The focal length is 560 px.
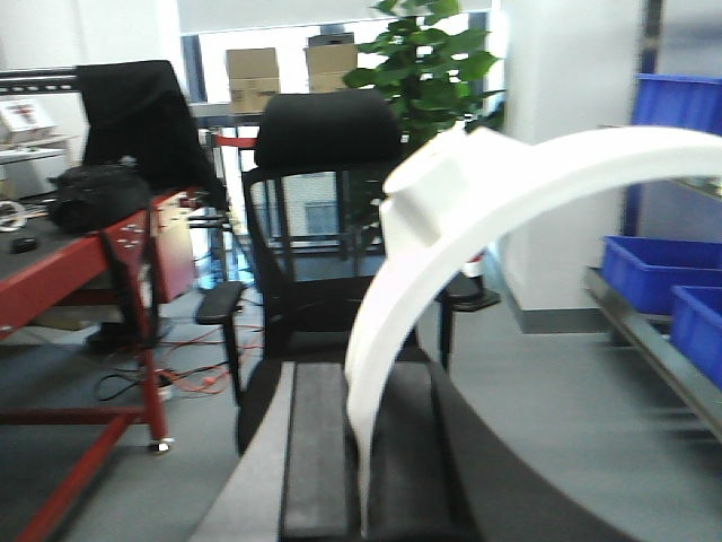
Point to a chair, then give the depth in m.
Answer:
(327,147), 1.600 m

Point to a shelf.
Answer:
[637,333]

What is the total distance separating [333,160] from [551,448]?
1138 millimetres

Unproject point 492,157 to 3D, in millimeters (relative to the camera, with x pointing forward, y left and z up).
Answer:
(89, -22, 15)

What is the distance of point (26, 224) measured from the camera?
5.163 feet

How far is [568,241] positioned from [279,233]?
132.5cm

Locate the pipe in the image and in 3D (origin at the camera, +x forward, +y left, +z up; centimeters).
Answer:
(496, 192), at (8.1, -2.0, 0.9)

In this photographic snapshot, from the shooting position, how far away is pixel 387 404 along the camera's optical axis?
0.298 feet

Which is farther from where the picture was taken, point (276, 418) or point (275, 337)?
point (275, 337)

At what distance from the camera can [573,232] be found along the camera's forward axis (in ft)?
7.668

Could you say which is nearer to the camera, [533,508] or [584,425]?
[533,508]

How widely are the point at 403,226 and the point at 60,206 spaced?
1608 mm

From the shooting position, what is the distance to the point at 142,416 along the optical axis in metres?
1.943

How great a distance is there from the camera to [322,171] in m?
1.631

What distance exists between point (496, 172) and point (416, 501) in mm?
48

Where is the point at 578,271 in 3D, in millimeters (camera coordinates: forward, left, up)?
(2389, -939, -81)

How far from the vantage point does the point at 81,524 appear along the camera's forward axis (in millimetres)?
1608

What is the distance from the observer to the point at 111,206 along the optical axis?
1569 mm

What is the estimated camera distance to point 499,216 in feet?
0.263
